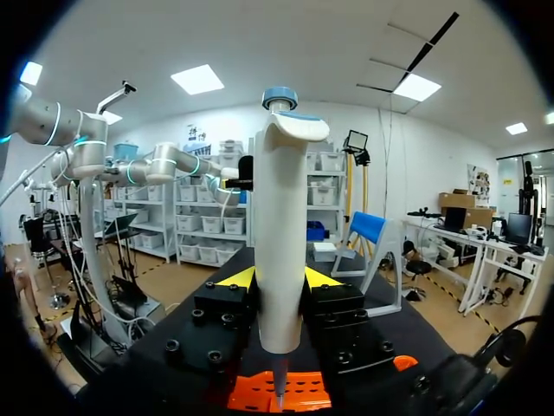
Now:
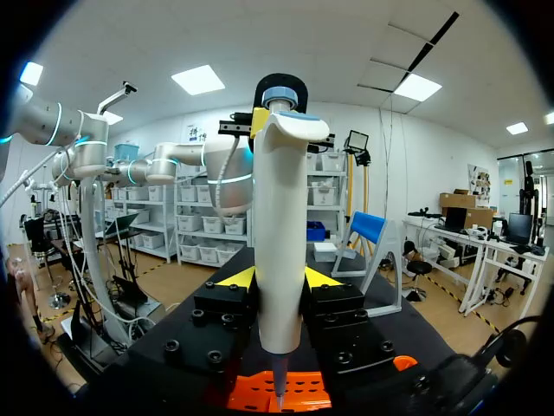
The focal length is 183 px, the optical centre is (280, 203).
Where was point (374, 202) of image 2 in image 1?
[373, 202]
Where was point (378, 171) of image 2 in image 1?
[378, 171]
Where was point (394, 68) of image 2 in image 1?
[393, 67]
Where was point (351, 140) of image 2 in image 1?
[350, 140]
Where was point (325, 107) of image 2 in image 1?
[325, 107]
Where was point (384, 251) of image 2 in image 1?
[384, 251]
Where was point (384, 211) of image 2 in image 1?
[384, 211]
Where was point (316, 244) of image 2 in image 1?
[315, 244]
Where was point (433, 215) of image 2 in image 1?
[432, 215]
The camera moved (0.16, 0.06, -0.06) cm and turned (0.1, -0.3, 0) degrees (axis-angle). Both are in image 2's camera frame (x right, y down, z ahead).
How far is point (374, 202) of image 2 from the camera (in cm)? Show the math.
Same point in image 1: (373, 202)
Lens distortion: too large to triangulate
Depth by eye: about 259.1 cm
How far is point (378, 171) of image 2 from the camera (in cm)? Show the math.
Same point in image 1: (378, 171)
Lens distortion: too large to triangulate
Depth by eye: about 257.3 cm
